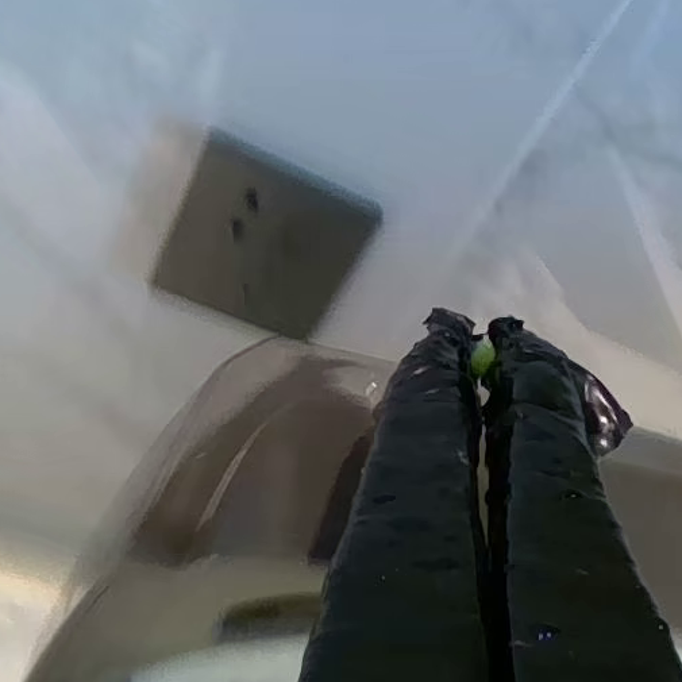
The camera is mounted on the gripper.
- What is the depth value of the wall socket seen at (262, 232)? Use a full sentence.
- The camera is separated from the wall socket seen at (262, 232) by 0.433 meters.
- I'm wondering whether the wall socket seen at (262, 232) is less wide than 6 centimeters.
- no
